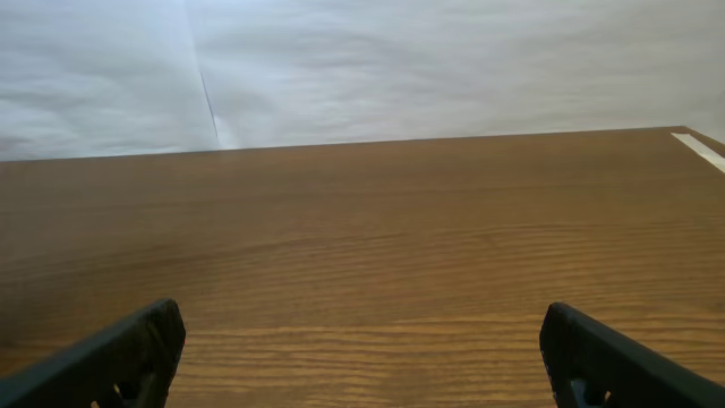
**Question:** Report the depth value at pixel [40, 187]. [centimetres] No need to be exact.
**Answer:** It's roughly 55 cm from the lens.

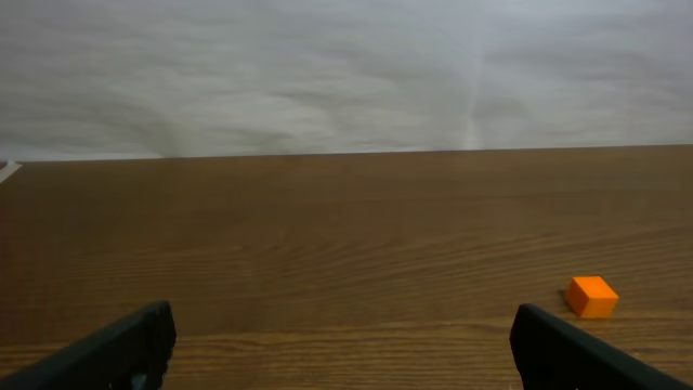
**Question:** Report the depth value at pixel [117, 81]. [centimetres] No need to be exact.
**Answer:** It's roughly 57 cm from the lens.

